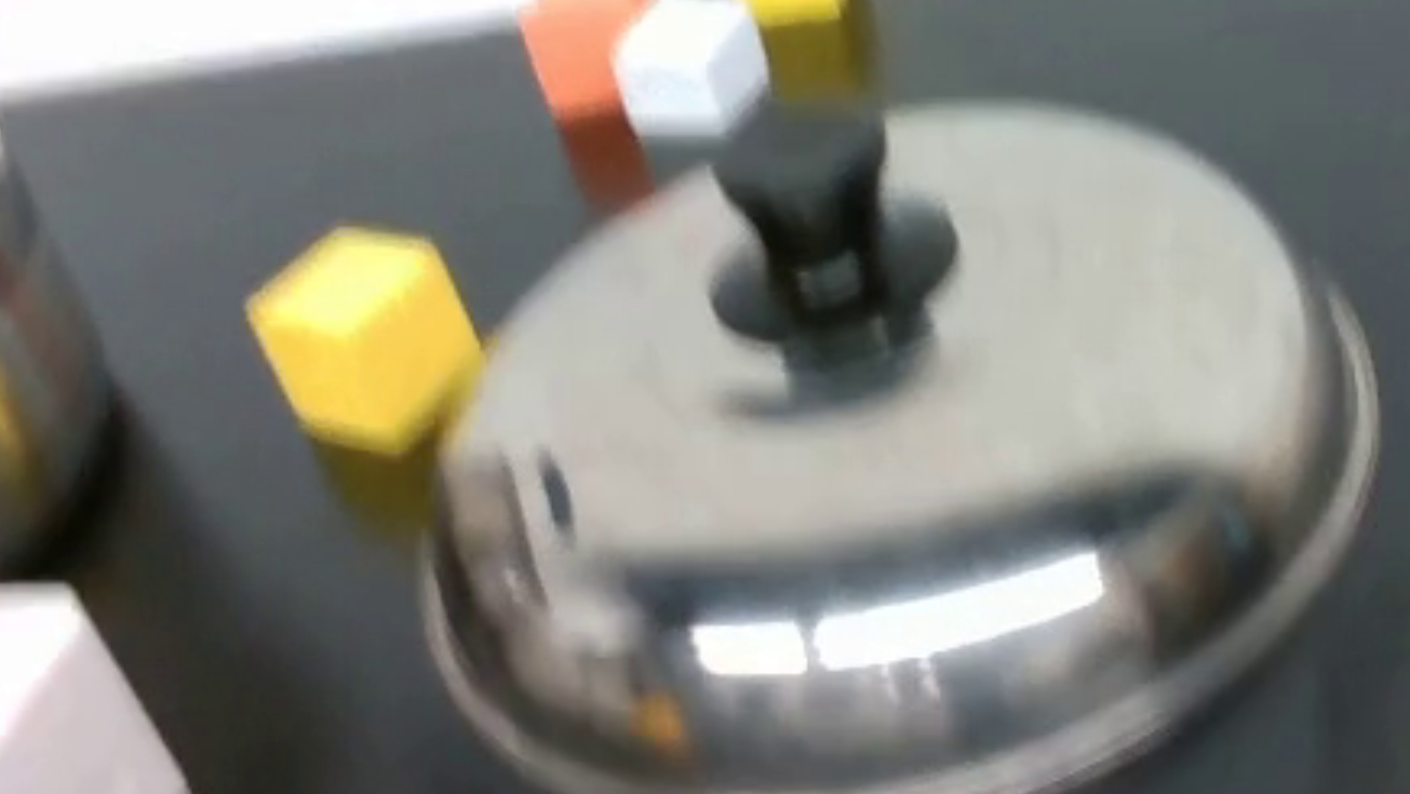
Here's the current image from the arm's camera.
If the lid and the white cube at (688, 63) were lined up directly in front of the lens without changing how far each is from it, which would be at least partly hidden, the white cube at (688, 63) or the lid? The white cube
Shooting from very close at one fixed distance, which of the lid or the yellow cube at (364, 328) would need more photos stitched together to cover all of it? The lid
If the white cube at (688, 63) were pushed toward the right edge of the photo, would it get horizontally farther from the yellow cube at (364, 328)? Yes
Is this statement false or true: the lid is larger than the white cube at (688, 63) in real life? True
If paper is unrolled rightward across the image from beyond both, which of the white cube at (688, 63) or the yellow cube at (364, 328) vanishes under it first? The yellow cube
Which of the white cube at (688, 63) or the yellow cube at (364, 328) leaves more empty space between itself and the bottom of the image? The white cube
